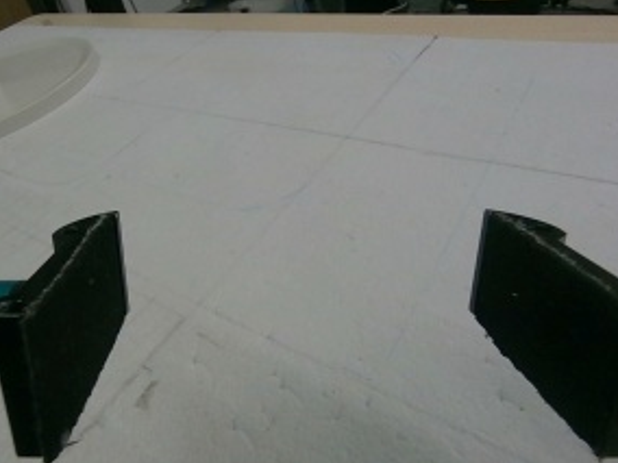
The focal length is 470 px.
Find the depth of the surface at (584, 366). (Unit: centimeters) About 7.8 centimeters
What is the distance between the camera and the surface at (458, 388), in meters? About 0.145 meters
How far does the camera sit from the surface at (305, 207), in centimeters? About 21.8 centimeters
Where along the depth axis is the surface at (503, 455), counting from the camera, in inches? About 5.1 inches
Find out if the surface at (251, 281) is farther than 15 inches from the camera No
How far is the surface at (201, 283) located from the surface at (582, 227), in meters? About 0.145 meters
